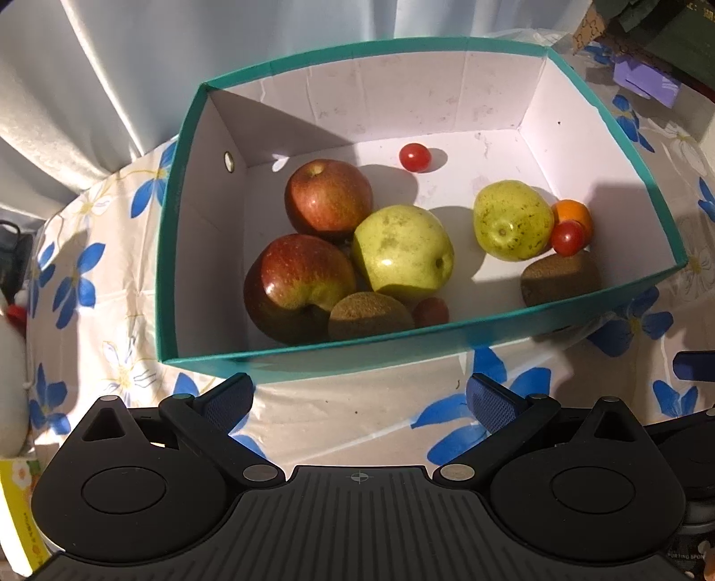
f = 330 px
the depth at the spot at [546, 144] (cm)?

Approx. 25.0 centimeters.

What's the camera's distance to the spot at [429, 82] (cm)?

Approx. 22.9 centimeters.

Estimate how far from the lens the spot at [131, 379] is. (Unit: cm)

Approx. 23.3 centimeters.

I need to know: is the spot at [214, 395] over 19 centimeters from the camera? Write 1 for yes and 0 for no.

0

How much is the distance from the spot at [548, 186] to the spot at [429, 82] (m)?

Approx. 0.142 meters.

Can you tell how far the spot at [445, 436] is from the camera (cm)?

Approx. 20.5 centimeters.

